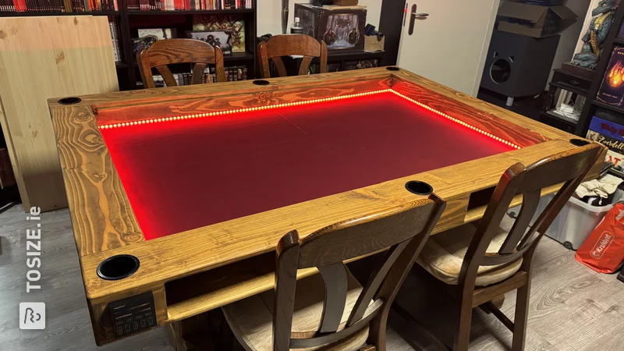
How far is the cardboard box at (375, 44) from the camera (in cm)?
357.6
